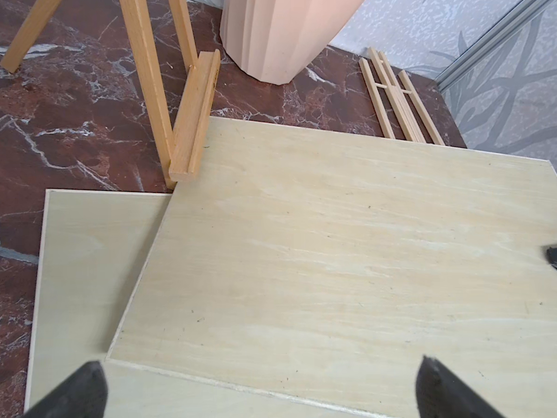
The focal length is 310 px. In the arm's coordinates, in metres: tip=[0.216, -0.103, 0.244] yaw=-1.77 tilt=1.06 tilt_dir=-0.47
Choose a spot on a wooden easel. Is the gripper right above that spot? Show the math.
Wooden easel: at (179, 145)
Going straight down, the gripper lands at: (145, 387)
Gap right in the image ≈ -0.009 m (as if seen from straight overhead; perspective puts the point's pixel right of the landing spot)
Gap up in the image ≈ 0.216 m
Image right, in the arm's axes = (cos(yaw), sin(yaw)) = (cos(-1.77), sin(-1.77)) = (-0.198, -0.980)
Image up, in the arm's axes = (-sin(yaw), cos(yaw)) = (0.980, -0.198)
Move = gap right * image right + gap up * image up = -0.009 * (-0.198, -0.980) + 0.216 * (0.980, -0.198) = (0.213, -0.034) m
Goal = tip + move = (0.216, -0.103) + (0.213, -0.034) = (0.429, -0.137) m
Length of the move = sqrt(0.213^2 + (-0.034)^2) = 0.216 m
Lined up (within 0.02 m)? 0.216 >= 0.02, so no
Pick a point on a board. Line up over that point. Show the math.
Board: at (343, 253)
Going straight down, the gripper lands at: (145, 387)
Gap right in the image ≈ 0.155 m
Gap up in the image ≈ 0.107 m
Image right, in the arm's axes = (cos(yaw), sin(yaw)) = (cos(-1.77), sin(-1.77)) = (-0.198, -0.980)
Image up, in the arm's axes = (-sin(yaw), cos(yaw)) = (0.980, -0.198)
Move = gap right * image right + gap up * image up = 0.155 * (-0.198, -0.980) + 0.107 * (0.980, -0.198) = (0.074, -0.173) m
Goal = tip + move = (0.216, -0.103) + (0.074, -0.173) = (0.290, -0.276) m
Length of the move = sqrt(0.074^2 + (-0.173)^2) = 0.188 m
Lined up to begin with (within 0.02 m)? 0.188 >= 0.02, so no
